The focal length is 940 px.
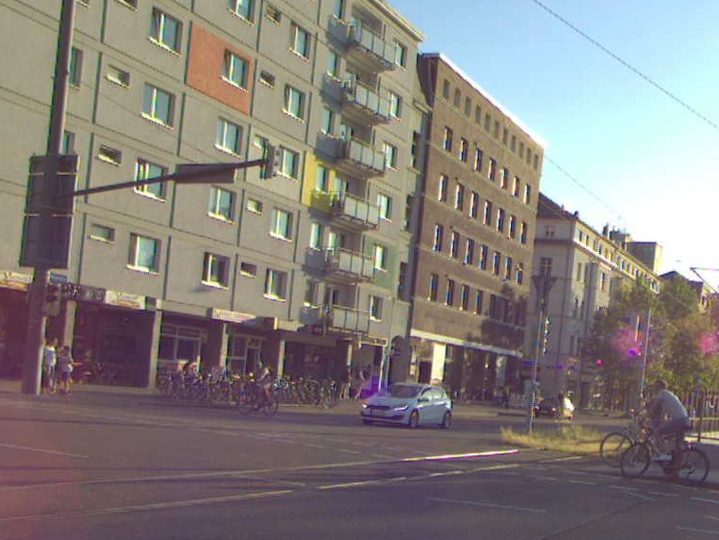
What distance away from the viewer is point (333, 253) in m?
51.5

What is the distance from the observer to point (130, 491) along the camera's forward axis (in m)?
9.24

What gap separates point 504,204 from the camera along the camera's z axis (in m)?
70.8

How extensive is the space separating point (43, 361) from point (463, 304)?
39903 millimetres

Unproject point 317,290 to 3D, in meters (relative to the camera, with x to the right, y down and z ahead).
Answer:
(-2.06, 1.08, 48.92)

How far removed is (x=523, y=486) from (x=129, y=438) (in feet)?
19.4

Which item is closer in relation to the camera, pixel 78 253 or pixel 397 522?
pixel 397 522

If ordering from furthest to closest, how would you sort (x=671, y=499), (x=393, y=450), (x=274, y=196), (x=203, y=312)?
(x=274, y=196), (x=203, y=312), (x=393, y=450), (x=671, y=499)

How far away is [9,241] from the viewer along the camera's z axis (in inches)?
1296

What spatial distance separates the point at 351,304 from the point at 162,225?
598 inches

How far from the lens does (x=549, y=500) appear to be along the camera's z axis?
1130 centimetres

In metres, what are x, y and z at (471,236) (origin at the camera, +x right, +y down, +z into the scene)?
(7.91, -2.22, 65.78)

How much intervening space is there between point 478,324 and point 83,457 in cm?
5747

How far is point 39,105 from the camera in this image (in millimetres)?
34037

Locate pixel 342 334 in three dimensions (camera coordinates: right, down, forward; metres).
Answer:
(-0.86, 3.38, 51.28)

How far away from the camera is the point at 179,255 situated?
1573 inches

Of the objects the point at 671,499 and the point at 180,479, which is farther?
the point at 671,499

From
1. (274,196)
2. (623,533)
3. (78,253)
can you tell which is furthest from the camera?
(274,196)

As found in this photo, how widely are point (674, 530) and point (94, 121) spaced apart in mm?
30298

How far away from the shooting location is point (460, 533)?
8.16m

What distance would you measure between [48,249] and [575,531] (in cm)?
2341

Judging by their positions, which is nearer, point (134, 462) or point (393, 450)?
point (134, 462)

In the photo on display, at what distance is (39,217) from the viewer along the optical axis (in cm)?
2880
